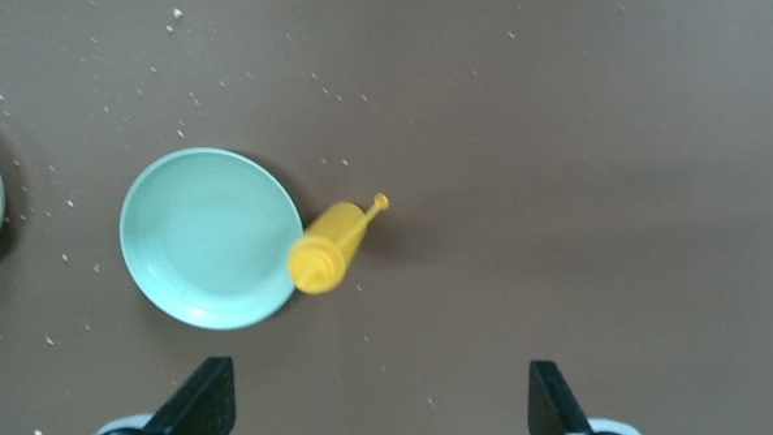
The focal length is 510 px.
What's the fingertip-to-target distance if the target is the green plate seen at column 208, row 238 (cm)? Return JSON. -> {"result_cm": 44.7}
